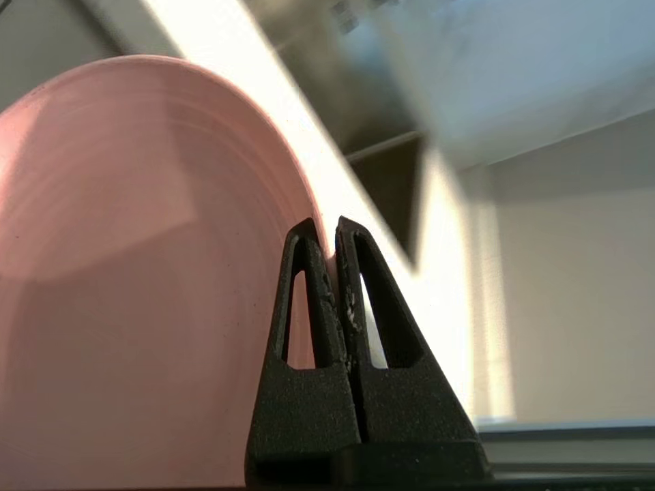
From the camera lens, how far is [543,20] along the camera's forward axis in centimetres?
79.8

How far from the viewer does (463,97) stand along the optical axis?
0.91 m

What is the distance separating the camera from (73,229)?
19.3 cm

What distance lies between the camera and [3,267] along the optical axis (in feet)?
0.62

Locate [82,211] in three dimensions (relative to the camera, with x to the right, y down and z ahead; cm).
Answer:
(-11.1, -1.5, 19.3)

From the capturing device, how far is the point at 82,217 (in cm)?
19.3

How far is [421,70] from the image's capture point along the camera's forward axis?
879 mm

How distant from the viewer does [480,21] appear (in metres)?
0.81

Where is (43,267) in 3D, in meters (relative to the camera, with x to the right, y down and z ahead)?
(-0.129, 0.010, 0.193)

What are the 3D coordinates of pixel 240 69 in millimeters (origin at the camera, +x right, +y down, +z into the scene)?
(-73, -146, 366)

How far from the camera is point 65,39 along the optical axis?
329mm

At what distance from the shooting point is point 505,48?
0.84m
